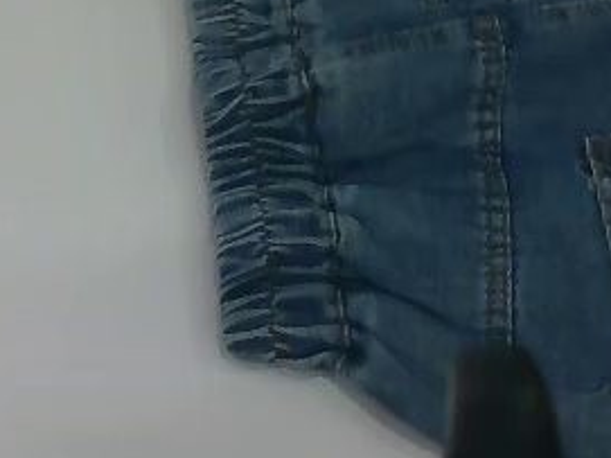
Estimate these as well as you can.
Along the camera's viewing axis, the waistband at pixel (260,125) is 20.4 inches out.
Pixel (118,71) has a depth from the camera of 21.7 inches.
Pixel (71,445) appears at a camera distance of 18.4 inches.
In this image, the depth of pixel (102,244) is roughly 20.0 inches.
